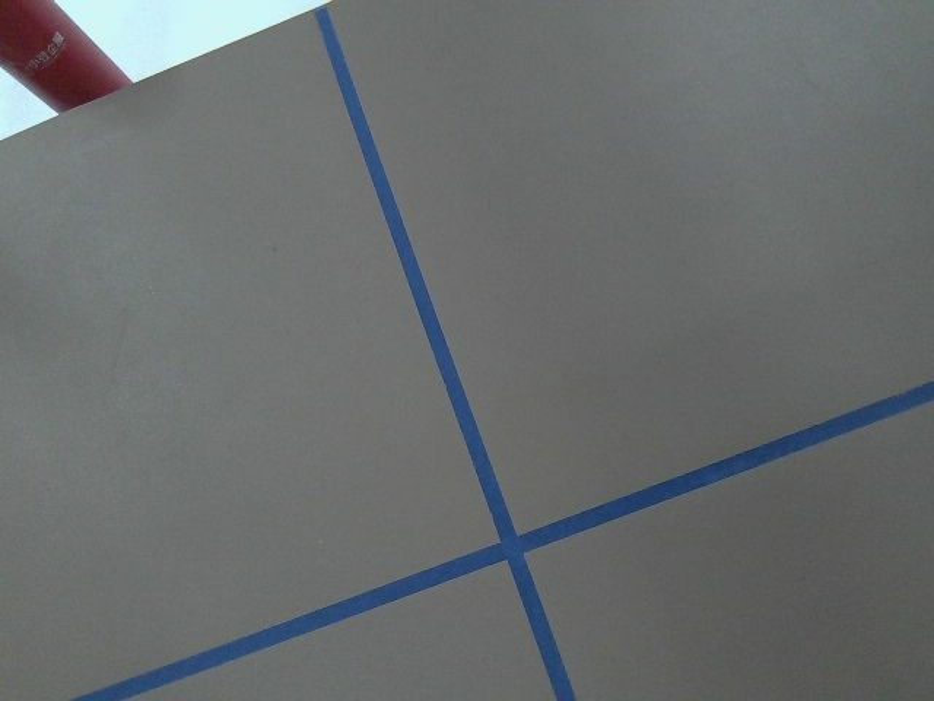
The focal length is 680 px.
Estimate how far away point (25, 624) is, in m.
0.42
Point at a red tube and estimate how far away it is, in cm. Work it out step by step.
Position in the image: (47, 51)
Edges: (23, 84), (79, 28)
Size in the image = sqrt((79 - 23)^2 + (84 - 28)^2) = 79 px
Real size ≈ 6.1 cm
Depth = focal length * real size / size in the image = 680 * 6.1 / 79 = 52.5 cm
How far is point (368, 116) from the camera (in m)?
0.47
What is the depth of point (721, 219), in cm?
41.9
